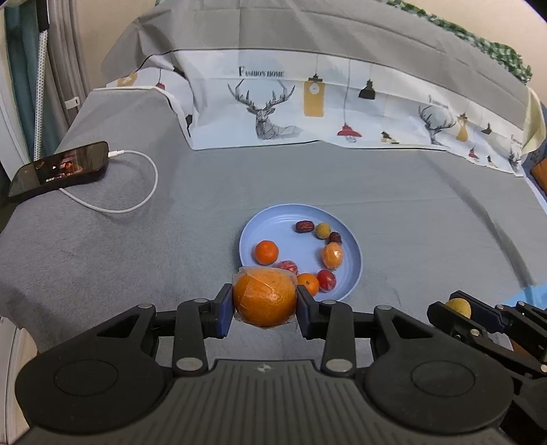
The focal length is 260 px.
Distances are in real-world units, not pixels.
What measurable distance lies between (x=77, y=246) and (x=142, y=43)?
0.629 metres

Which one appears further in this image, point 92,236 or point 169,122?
point 169,122

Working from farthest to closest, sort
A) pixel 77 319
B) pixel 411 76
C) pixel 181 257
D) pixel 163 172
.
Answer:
pixel 411 76, pixel 163 172, pixel 181 257, pixel 77 319

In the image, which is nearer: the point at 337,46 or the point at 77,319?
the point at 77,319

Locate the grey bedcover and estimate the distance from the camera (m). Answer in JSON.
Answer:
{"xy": [393, 178], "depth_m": 0.578}

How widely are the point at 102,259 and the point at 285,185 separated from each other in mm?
380

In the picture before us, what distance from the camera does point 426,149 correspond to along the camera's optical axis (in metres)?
0.678

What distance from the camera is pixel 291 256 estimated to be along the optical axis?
0.406 meters

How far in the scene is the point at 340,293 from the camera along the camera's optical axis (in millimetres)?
360

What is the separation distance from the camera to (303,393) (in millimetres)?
50

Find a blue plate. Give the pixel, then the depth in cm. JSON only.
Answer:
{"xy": [270, 222], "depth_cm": 43.8}

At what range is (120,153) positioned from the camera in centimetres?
28.9

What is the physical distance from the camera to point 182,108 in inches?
21.17

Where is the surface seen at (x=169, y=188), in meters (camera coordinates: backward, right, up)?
(-0.425, -0.171, 0.070)

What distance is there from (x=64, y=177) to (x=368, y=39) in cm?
78.4

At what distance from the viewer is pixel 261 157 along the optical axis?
57.9 centimetres

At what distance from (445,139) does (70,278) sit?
3.556ft

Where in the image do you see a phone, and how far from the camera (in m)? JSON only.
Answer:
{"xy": [58, 169], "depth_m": 0.244}

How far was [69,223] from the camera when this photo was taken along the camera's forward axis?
0.223 metres

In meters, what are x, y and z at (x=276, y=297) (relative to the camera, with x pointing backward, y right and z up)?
(-0.122, 0.005, -0.034)
